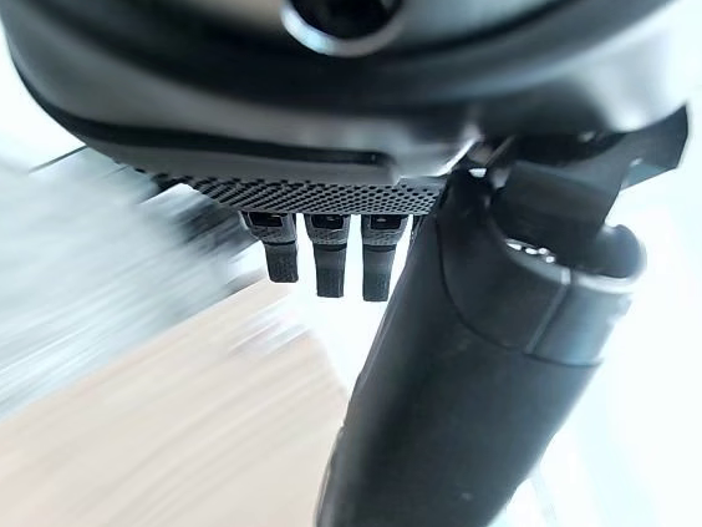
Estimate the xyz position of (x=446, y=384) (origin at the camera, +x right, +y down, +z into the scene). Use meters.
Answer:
(0.016, 0.020, 0.061)

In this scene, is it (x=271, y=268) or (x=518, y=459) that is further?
(x=271, y=268)

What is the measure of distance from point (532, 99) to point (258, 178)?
4.4 cm

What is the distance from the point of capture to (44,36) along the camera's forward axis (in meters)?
0.046

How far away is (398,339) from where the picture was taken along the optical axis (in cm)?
6.9

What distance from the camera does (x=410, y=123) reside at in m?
0.050

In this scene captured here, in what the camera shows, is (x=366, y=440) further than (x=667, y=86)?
Yes

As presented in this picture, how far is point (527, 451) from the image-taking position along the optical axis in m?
0.065

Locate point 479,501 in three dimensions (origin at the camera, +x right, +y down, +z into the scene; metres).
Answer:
(0.026, 0.047, 0.073)

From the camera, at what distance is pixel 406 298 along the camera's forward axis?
6.7 centimetres

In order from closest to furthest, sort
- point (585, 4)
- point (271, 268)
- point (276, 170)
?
1. point (585, 4)
2. point (276, 170)
3. point (271, 268)

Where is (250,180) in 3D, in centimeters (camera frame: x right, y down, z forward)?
(-1.8, -1.5, 7.0)

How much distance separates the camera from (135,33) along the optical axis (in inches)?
1.75

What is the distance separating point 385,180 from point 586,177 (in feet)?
0.096

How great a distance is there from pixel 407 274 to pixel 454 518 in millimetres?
54

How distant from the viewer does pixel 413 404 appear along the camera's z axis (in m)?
0.066

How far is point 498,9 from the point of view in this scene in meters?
0.041

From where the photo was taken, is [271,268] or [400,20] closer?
[400,20]

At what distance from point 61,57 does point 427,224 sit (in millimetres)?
54

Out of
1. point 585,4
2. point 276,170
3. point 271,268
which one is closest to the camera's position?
point 585,4

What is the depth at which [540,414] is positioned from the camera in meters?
0.060
